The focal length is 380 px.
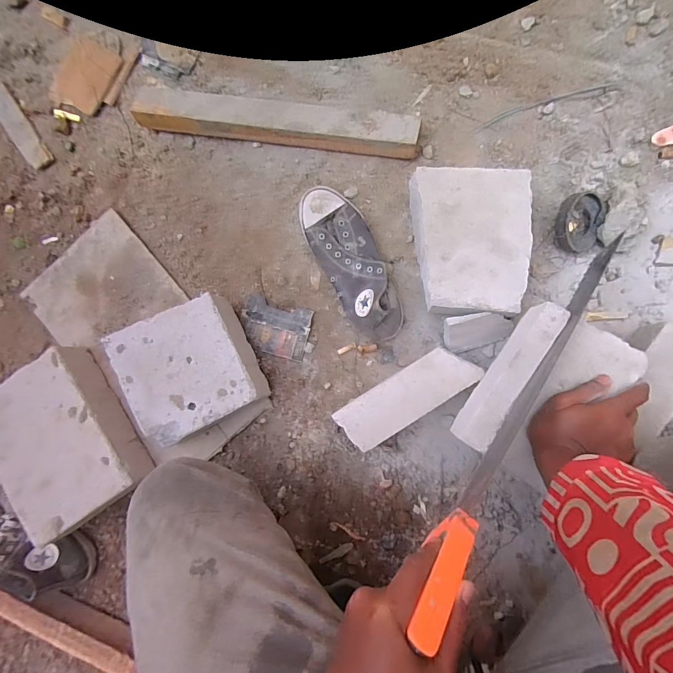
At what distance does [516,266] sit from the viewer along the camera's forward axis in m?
0.525

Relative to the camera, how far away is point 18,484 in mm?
614

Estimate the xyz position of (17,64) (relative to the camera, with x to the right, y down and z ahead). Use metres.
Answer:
(-0.653, -0.556, 0.774)

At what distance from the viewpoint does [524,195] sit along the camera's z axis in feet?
1.730

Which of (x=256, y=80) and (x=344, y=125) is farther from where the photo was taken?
(x=256, y=80)

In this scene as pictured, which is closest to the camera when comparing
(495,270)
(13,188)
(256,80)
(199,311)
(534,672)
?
(534,672)

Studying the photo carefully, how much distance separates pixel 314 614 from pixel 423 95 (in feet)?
2.500

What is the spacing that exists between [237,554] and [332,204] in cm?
50.1

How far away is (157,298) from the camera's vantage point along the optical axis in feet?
2.261

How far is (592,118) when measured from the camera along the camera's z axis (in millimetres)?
599

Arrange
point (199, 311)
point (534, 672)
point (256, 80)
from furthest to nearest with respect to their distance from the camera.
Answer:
1. point (256, 80)
2. point (199, 311)
3. point (534, 672)

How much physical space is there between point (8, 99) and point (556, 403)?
1.124 metres

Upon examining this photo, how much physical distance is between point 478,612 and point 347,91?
2.843 feet

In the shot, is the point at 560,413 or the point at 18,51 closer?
the point at 560,413

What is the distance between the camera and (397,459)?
23.99 inches

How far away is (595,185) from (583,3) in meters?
0.301

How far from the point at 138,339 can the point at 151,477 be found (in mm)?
224

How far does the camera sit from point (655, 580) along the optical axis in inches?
8.80

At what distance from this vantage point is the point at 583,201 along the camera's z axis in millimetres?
566

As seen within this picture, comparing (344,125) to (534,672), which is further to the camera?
(344,125)

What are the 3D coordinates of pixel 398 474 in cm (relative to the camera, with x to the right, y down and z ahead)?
(10.0, 22.2, 60.8)

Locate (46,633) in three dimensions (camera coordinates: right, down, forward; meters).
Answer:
(-0.476, 0.487, 0.621)

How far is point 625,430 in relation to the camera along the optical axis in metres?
0.397
